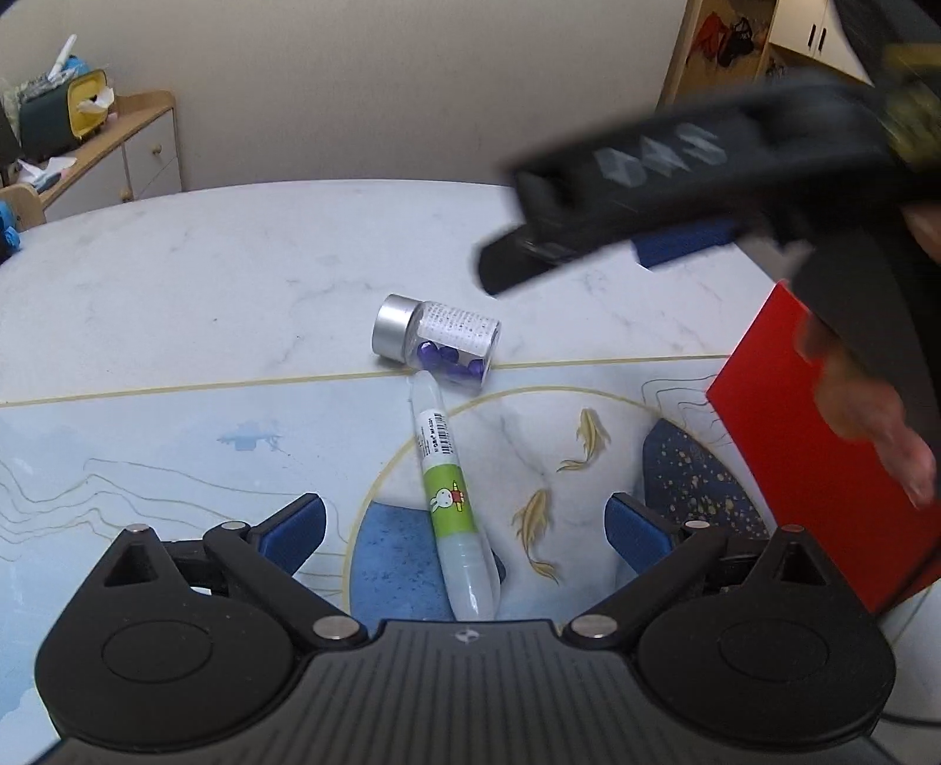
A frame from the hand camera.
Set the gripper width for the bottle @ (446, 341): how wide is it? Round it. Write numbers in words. four centimetres
